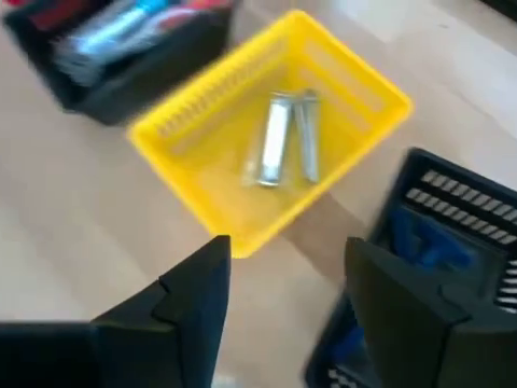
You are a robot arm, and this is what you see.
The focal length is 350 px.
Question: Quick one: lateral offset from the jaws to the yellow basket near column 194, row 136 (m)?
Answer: 0.060 m left

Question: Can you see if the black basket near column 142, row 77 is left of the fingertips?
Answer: yes

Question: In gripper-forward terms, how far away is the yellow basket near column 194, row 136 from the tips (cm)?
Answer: 16.9 cm

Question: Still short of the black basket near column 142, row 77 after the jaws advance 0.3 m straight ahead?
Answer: no

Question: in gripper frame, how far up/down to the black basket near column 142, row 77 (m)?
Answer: 0.045 m up

